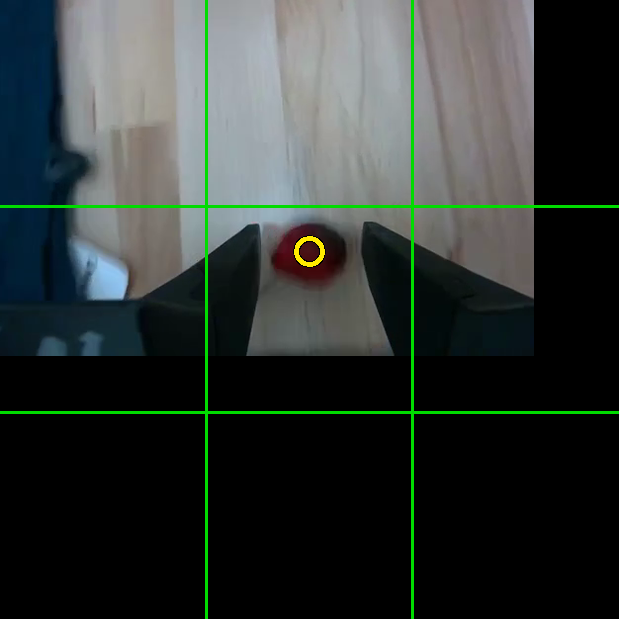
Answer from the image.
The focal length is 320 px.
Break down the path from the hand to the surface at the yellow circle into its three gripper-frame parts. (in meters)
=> 0.001 metres to the left, 0.000 metres down, 0.009 metres back.
